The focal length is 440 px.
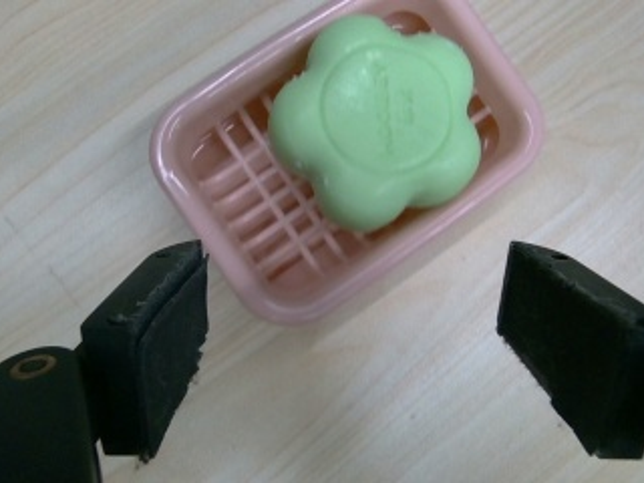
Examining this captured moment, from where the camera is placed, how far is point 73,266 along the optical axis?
16.5 cm

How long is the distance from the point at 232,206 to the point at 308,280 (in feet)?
0.13

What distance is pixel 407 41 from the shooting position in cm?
13.2

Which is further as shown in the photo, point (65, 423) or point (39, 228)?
point (39, 228)

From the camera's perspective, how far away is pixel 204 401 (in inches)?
6.55

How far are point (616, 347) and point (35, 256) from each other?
0.599 ft

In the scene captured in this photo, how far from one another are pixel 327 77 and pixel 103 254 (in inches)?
4.23

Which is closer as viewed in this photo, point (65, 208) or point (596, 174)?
point (65, 208)

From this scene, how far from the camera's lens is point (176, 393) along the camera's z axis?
80 millimetres

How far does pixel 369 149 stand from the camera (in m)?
0.13

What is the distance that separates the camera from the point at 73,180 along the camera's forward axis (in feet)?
0.55

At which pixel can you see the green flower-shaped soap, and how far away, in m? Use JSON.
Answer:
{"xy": [375, 119], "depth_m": 0.126}

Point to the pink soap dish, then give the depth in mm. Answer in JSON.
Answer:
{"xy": [200, 129], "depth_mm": 153}

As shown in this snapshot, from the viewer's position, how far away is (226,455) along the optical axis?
166 mm

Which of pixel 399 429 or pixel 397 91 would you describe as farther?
pixel 399 429

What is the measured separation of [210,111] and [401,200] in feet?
0.24

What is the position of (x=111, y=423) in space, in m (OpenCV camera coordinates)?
(-0.034, 0.029, 0.069)

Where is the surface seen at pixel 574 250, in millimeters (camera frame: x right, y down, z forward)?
(106, 4, 184)

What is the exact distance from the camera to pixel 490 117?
17.0 centimetres
